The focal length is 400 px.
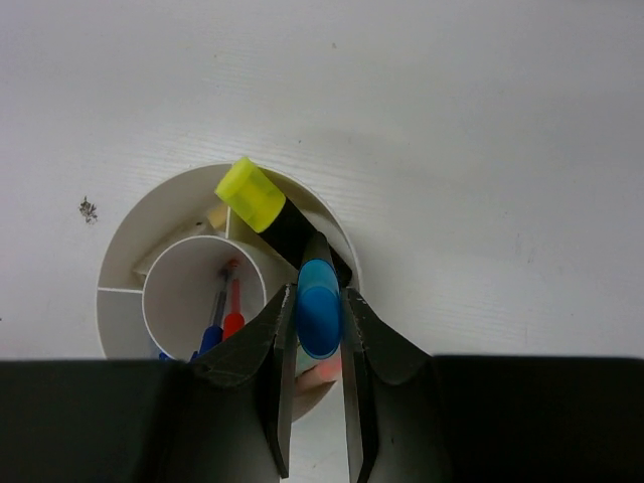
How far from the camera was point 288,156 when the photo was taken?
12.20 inches

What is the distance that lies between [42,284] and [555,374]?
15.24 inches

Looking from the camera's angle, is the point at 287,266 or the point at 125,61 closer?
the point at 287,266

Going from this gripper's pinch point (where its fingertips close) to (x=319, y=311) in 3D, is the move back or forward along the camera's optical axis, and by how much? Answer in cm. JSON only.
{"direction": "back", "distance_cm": 2.0}

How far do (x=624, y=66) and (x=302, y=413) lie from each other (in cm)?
32.3

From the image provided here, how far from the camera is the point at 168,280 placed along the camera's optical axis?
0.200 m

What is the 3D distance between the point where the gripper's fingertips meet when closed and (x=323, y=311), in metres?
0.020

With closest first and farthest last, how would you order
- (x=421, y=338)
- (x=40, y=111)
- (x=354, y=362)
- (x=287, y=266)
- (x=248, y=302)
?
1. (x=354, y=362)
2. (x=287, y=266)
3. (x=248, y=302)
4. (x=421, y=338)
5. (x=40, y=111)

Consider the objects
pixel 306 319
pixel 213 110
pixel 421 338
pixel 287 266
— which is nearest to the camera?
pixel 306 319

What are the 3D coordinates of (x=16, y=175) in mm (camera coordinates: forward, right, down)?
(341, -263, -56)

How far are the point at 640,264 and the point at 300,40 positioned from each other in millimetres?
299

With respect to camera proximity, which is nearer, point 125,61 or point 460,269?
point 460,269

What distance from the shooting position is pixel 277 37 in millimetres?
321

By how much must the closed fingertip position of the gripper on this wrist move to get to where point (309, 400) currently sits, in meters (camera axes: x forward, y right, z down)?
(0.056, -0.005, 0.063)

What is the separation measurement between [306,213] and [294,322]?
0.135 meters

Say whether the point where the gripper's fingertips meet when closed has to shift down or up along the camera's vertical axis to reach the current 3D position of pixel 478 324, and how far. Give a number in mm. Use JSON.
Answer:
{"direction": "down", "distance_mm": 39}

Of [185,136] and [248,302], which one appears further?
[185,136]

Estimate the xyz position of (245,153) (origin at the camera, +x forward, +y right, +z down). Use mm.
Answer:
(315, -58, -69)

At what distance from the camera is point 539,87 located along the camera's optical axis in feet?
0.950

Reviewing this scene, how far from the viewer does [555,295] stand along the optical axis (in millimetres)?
274

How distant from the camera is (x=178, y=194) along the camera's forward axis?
231 mm

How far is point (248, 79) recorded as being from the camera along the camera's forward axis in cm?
32.1

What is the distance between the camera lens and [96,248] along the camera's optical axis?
0.324 m

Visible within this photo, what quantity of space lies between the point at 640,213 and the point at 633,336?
0.277 ft

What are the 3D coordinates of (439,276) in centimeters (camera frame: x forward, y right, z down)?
(28.6, 8.7, 2.6)

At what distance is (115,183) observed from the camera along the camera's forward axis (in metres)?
0.328

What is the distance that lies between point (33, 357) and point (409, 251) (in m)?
0.315
